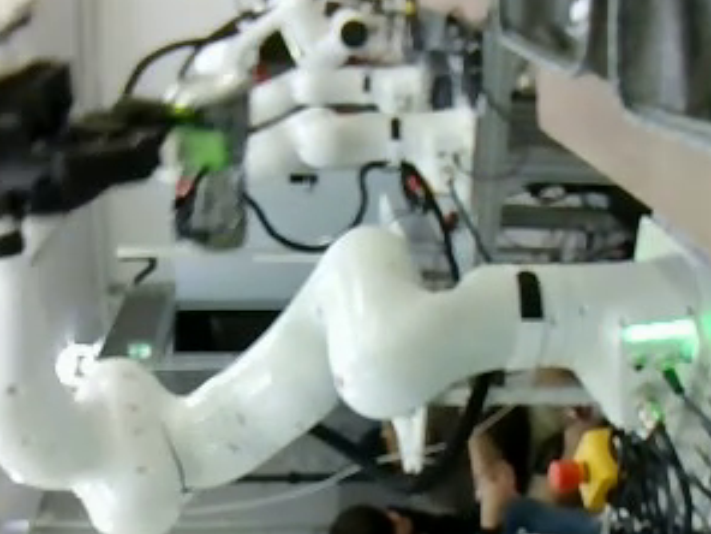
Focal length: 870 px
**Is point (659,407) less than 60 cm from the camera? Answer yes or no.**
no

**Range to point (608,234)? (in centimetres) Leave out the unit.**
241.1

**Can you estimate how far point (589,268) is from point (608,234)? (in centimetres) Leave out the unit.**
156.1

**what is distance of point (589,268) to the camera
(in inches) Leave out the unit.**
36.3

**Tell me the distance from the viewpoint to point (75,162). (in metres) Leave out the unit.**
0.533

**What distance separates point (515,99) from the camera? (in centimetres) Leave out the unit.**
198.9

